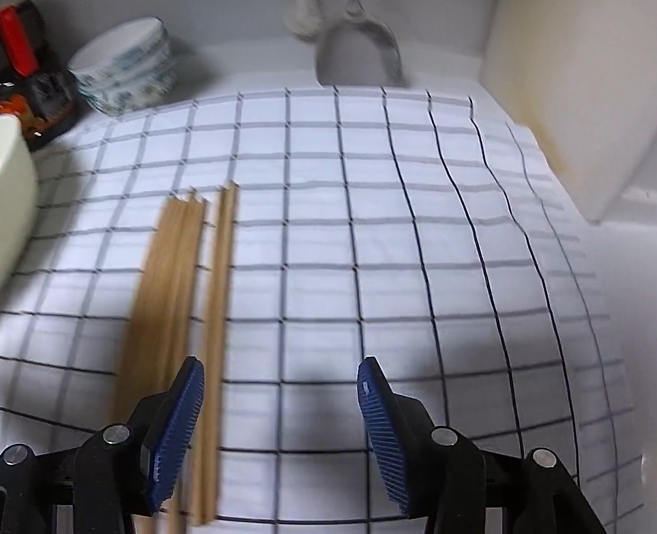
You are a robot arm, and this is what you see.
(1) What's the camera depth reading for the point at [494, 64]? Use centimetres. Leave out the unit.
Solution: 38.8
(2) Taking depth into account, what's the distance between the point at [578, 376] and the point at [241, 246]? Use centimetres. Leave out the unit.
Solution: 26.1
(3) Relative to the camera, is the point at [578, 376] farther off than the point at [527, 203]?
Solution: no
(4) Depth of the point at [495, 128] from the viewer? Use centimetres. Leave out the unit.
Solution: 33.0
